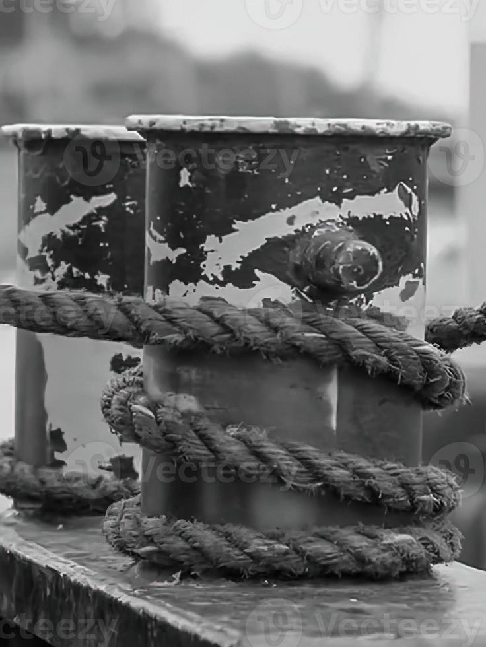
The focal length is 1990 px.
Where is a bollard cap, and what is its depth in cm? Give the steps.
Position in the image: (286, 125)
Edges: (125, 123), (450, 131)
Apparent span = sqrt((450 - 125)^2 + (131 - 123)^2) = 325 px
True span ≈ 24.0 cm
Distance = focal length * true span / apparent span = 1990 * 24.0 / 325 = 147.0 cm
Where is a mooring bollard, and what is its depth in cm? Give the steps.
Position in the image: (285, 261)
Edges: (272, 525), (295, 122)
Apparent span = sqrt((295 - 272)^2 + (525 - 122)^2) = 404 px
True span ≈ 30.0 cm
Distance = focal length * true span / apparent span = 1990 * 30.0 / 404 = 147.8 cm
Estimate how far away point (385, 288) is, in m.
1.494
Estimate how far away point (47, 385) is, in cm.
175.0
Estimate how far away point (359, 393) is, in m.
1.474
